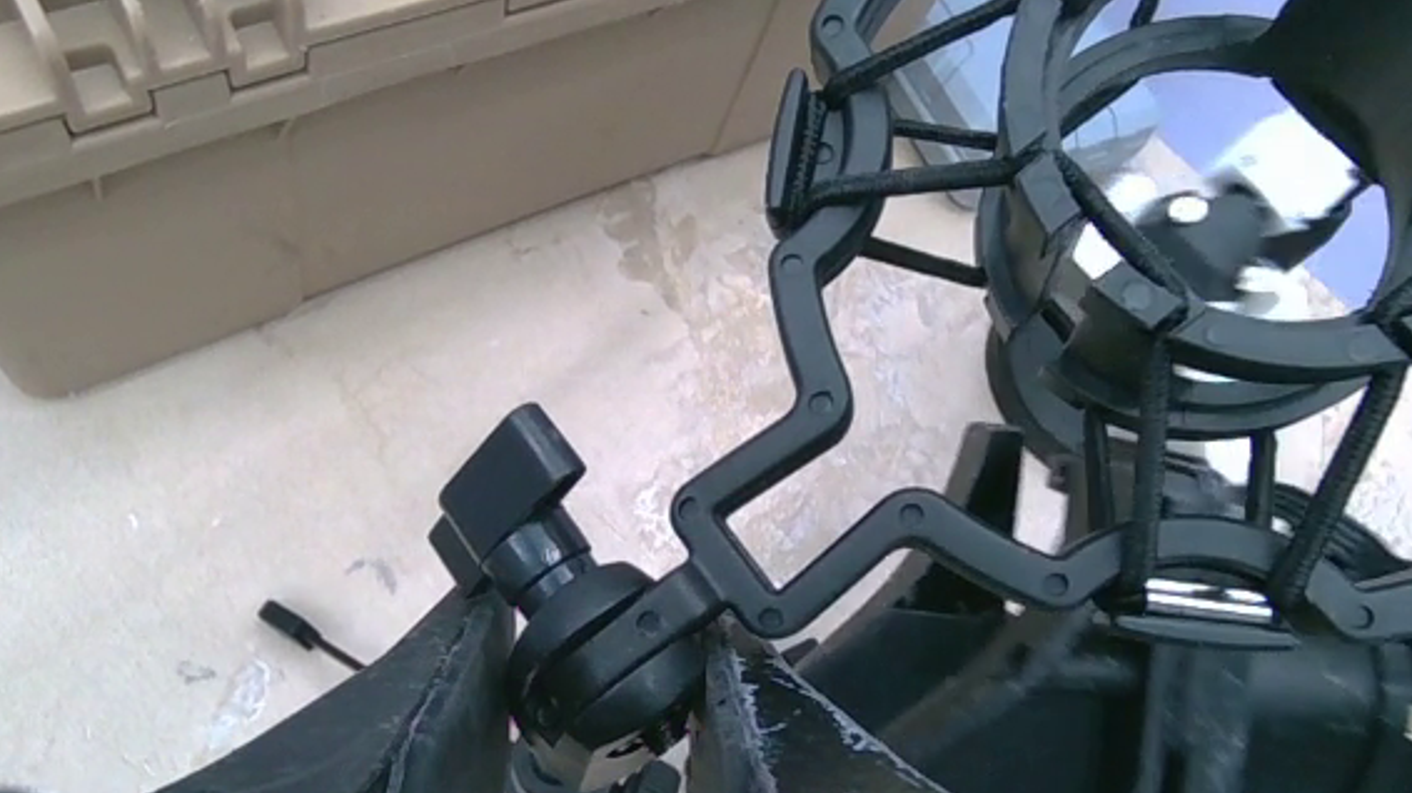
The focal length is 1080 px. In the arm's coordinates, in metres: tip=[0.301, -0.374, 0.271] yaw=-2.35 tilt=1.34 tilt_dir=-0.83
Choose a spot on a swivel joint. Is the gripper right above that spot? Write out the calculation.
Swivel joint: pixel (612, 642)
Where the gripper would land: (605, 601)
Error right in the image ≈ -0.001 m
Error up in the image ≈ -0.011 m
Image right, in the arm's axes = (cos(yaw), sin(yaw)) = (cos(-2.35), sin(-2.35)) = (-0.703, -0.711)
Image up, in the arm's axes = (-sin(yaw), cos(yaw)) = (0.711, -0.703)
Move = error right * image right + error up * image up = -0.001 * (-0.703, -0.711) + (-0.011) * (0.711, -0.703) = (-0.007, 0.008) m
Target = tip + move = (0.301, -0.374) + (-0.007, 0.008) = (0.294, -0.366) m
Length of the move = sqrt((-0.007)^2 + 0.008^2) = 0.011 m
Lined up (within 0.02 m)? 0.011 < 0.02, so yes
